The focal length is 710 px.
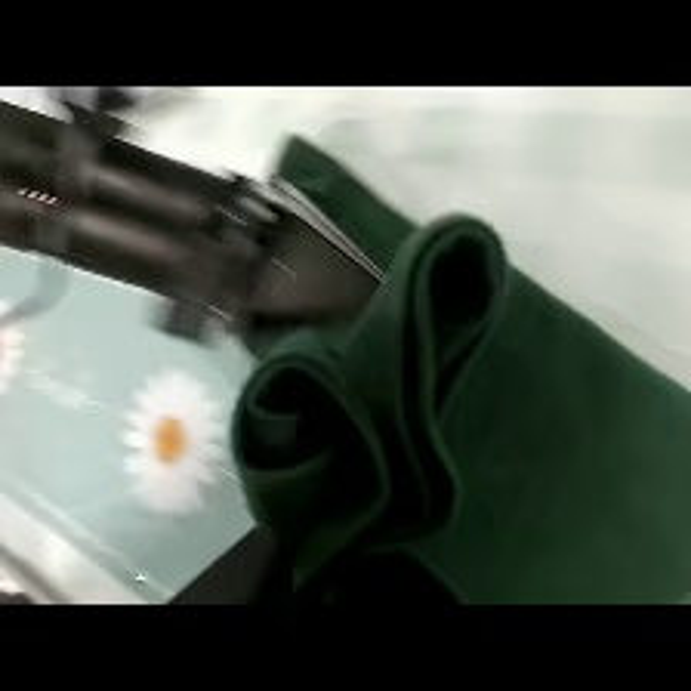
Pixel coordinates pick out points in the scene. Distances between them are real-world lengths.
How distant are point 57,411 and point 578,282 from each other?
503 millimetres

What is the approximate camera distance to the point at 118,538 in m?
0.620

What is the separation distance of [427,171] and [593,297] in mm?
142

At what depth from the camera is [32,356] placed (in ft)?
2.401

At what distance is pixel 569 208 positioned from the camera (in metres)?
0.406

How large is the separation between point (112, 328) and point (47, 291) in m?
0.121

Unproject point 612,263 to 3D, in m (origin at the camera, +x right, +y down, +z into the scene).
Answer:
(0.171, -0.066, 0.388)

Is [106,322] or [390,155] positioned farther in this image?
[106,322]

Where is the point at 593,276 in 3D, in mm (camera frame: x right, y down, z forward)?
(163, -60, 394)

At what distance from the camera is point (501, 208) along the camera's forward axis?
0.432 meters

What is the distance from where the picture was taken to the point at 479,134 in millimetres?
444

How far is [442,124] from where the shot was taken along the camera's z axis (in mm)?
461

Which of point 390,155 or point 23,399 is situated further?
point 23,399

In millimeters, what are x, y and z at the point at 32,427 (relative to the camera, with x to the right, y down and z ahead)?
(-273, 44, 721)

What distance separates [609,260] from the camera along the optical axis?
0.390 metres

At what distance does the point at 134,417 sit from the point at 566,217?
1.284 ft

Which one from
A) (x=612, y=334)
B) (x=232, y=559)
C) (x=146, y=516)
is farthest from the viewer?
(x=146, y=516)

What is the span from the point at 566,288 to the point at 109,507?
429 mm

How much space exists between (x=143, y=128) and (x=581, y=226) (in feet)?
1.406

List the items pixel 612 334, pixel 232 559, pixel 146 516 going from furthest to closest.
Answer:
pixel 146 516, pixel 612 334, pixel 232 559

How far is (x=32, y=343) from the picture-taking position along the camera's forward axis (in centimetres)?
73.4

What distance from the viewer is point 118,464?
632mm

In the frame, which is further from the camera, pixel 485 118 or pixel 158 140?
pixel 158 140
